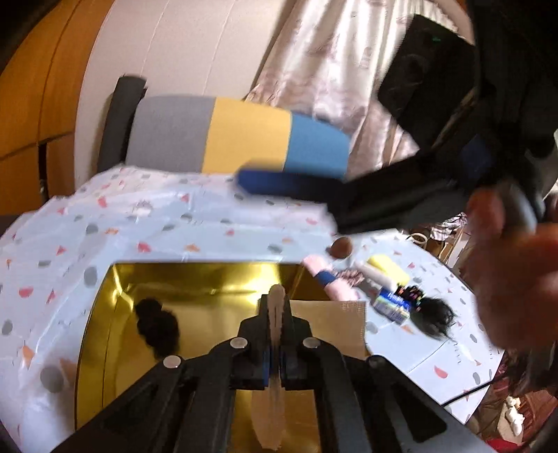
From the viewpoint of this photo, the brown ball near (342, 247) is 18.6 inches away.
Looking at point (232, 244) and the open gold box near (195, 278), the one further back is point (232, 244).
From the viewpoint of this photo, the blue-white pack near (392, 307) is 13.1 inches away.
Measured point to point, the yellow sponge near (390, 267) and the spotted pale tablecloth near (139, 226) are 22.1 inches apart.
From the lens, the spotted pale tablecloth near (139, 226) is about 14.6 inches away.
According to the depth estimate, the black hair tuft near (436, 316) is 12.2 inches from the camera.
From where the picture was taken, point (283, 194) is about 3.6 inches away.
